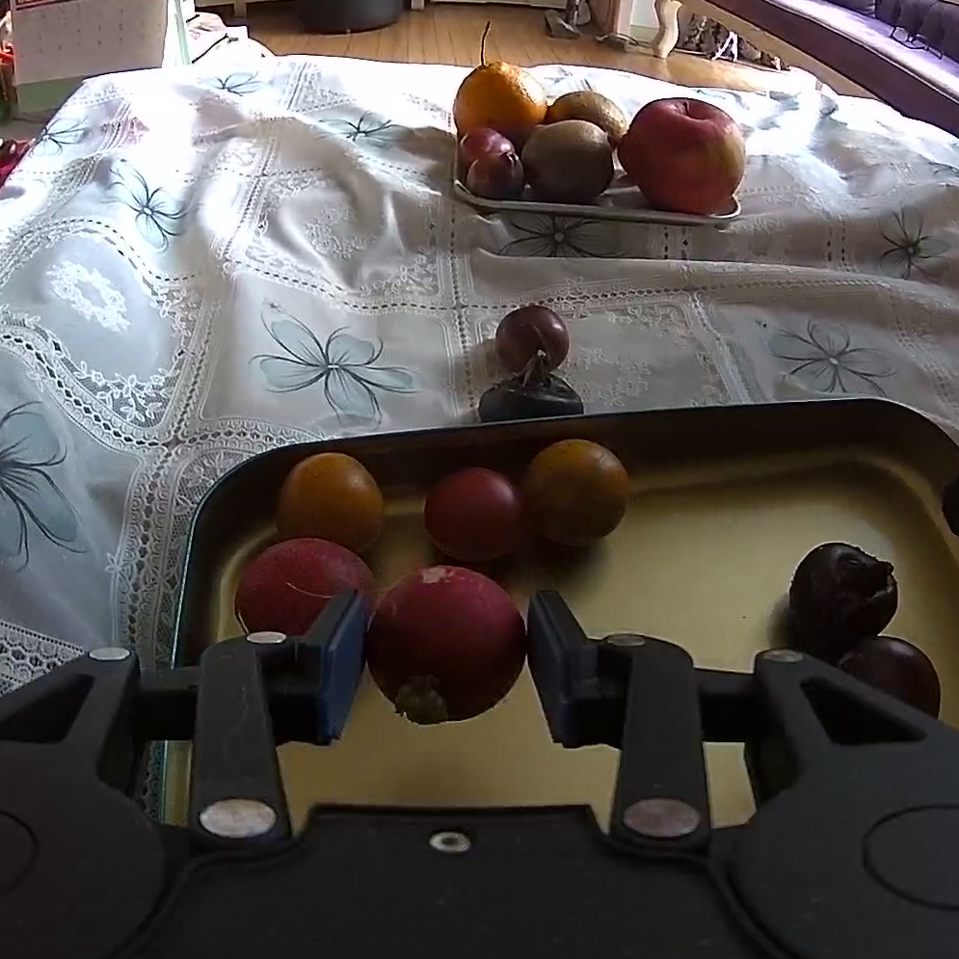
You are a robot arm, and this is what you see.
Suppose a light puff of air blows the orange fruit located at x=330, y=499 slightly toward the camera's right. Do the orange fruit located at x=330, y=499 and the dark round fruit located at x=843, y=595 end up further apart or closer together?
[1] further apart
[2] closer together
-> 2
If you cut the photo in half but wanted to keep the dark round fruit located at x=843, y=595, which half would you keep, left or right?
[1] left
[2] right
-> 2
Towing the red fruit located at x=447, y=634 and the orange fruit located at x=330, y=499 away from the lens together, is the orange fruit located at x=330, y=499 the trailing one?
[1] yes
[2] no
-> 2
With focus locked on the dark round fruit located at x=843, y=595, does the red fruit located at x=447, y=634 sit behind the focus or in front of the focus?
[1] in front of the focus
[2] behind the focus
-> 1
